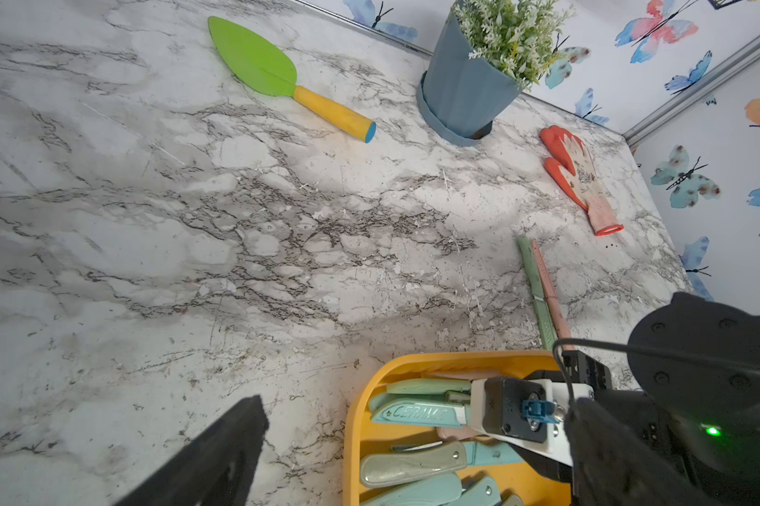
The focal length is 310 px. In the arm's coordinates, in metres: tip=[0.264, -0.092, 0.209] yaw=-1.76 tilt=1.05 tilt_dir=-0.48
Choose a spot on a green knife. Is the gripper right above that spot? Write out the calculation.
Green knife: at (394, 468)
Going straight down, the gripper lands at: (301, 417)
Error right in the picture ≈ 0.075 m
Error up in the picture ≈ -0.035 m
Picture right, in the arm's axes = (cos(yaw), sin(yaw)) = (cos(-1.76), sin(-1.76)) = (-0.188, -0.982)
Picture up, in the arm's axes = (-sin(yaw), cos(yaw)) = (0.982, -0.188)
Move = error right * picture right + error up * picture up = 0.075 * (-0.188, -0.982) + (-0.035) * (0.982, -0.188) = (-0.048, -0.067) m
Target = tip + move = (0.264, -0.092) + (-0.048, -0.067) = (0.216, -0.159) m
Length of the move = sqrt((-0.048)^2 + (-0.067)^2) = 0.082 m
Lined up (within 0.02 m)? 0.082 >= 0.02, so no
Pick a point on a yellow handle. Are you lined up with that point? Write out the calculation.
Yellow handle: at (327, 109)
Going straight down, the gripper lands at: (301, 417)
Error right in the picture ≈ -0.023 m (measured parallel to the ground, though from here the point appears right of the landing spot)
Error up in the picture ≈ 0.299 m
Picture right, in the arm's axes = (cos(yaw), sin(yaw)) = (cos(-1.76), sin(-1.76)) = (-0.188, -0.982)
Picture up, in the arm's axes = (-sin(yaw), cos(yaw)) = (0.982, -0.188)
Move = error right * picture right + error up * picture up = -0.023 * (-0.188, -0.982) + 0.299 * (0.982, -0.188) = (0.298, -0.034) m
Target = tip + move = (0.264, -0.092) + (0.298, -0.034) = (0.562, -0.126) m
Length of the move = sqrt(0.298^2 + (-0.034)^2) = 0.300 m
Lined up (within 0.02 m)? 0.300 >= 0.02, so no
